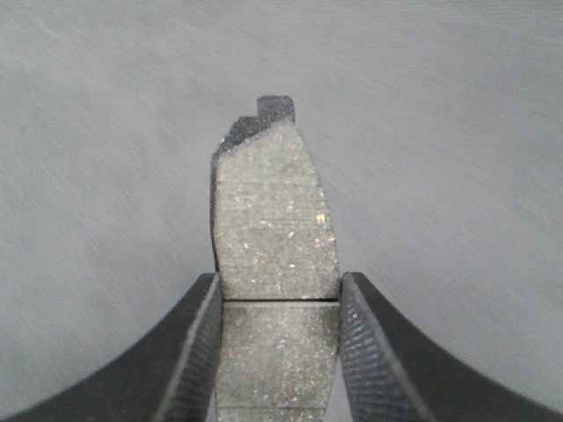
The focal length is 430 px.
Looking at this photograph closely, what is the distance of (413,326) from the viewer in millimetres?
89

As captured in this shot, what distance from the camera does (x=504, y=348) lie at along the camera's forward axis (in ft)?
0.71

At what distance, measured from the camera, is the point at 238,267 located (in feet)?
0.38

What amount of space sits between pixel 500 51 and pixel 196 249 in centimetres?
19.9

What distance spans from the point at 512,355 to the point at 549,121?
11.8cm

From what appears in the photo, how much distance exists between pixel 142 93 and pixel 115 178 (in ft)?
0.18

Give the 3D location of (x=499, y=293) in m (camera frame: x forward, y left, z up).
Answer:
(0.219, -0.109, -0.048)

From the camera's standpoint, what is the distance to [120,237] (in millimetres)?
271

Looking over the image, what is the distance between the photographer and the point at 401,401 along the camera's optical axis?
0.241 ft

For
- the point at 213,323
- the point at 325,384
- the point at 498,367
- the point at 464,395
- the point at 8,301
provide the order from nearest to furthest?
the point at 464,395, the point at 213,323, the point at 325,384, the point at 498,367, the point at 8,301

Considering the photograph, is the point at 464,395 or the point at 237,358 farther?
the point at 237,358

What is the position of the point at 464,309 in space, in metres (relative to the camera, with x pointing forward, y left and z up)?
(0.222, -0.092, -0.058)

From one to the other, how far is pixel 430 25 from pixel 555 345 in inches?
6.89

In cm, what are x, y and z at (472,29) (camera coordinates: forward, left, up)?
(23.3, -10.2, 8.9)

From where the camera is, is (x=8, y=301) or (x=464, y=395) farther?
(x=8, y=301)

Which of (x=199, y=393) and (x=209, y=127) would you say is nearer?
(x=199, y=393)

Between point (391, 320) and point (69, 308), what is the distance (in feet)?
0.81

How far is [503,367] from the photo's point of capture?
21.6cm

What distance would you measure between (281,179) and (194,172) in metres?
0.16

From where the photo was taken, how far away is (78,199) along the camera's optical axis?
28.0 cm

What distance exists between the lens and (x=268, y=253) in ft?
0.38

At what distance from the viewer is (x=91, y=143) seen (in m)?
0.28

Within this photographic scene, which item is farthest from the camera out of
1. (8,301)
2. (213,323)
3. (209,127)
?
(8,301)
